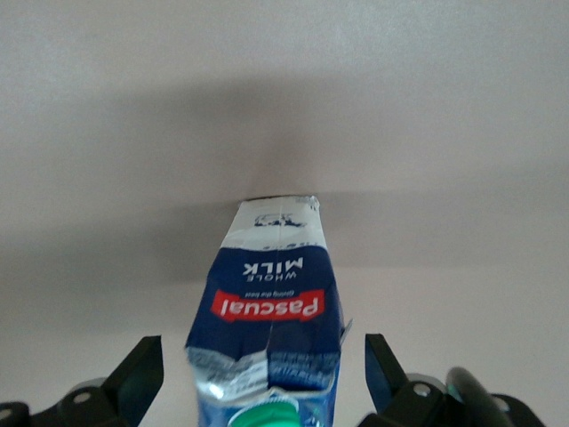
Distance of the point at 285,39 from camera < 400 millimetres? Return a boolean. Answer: True
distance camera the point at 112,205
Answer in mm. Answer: 334 millimetres
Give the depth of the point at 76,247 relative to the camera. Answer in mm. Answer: 356 millimetres
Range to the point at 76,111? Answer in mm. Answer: 299 millimetres
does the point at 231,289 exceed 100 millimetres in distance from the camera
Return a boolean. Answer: True
